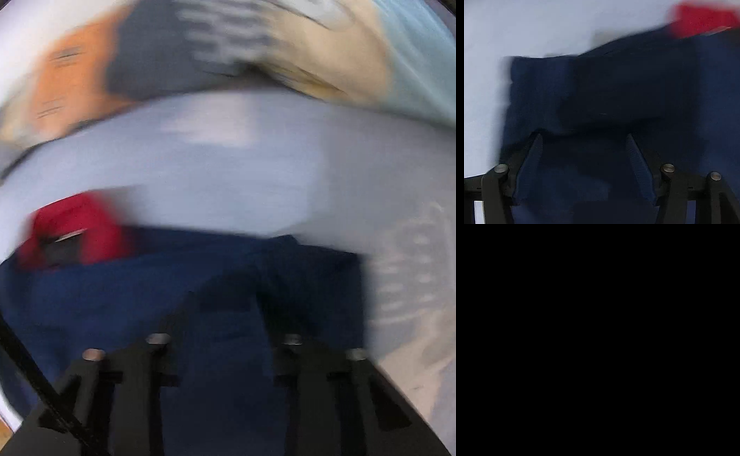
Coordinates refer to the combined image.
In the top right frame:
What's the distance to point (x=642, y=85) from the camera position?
13.8cm
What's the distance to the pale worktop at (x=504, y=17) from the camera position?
15.9cm
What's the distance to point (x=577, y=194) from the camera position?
13.0cm
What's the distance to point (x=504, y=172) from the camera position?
7.0cm
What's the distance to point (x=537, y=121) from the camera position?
13.9cm
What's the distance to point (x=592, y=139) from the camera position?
13.9cm
